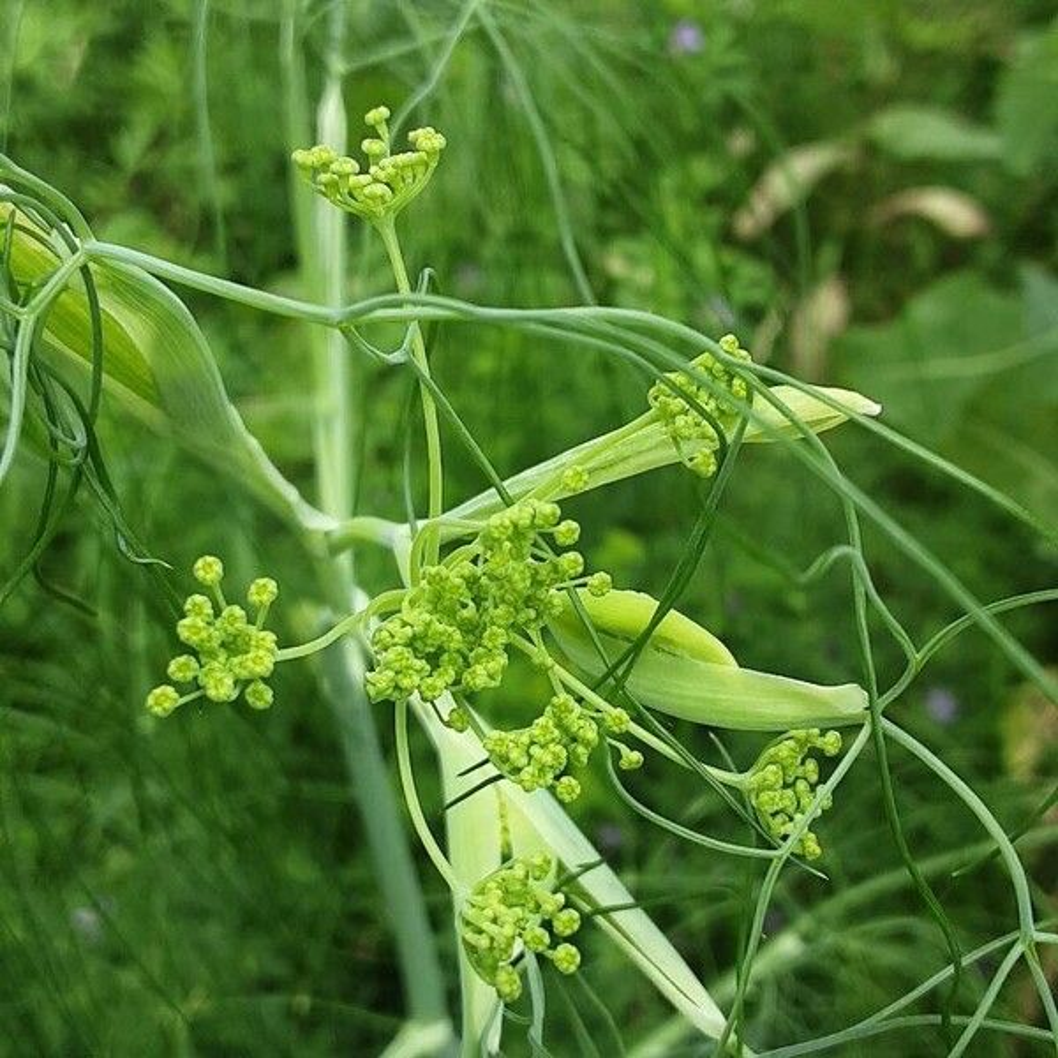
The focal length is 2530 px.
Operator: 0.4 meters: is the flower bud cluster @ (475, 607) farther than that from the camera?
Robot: no
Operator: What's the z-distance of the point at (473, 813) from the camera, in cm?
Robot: Its depth is about 20.9 centimeters.
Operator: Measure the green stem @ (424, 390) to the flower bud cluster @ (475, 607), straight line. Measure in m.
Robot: I get 0.017 meters.
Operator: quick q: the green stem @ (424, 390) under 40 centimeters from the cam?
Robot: yes
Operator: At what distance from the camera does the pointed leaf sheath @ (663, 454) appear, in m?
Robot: Its depth is about 0.190 meters.
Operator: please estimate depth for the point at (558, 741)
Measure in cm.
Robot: About 17.5 centimeters from the camera.
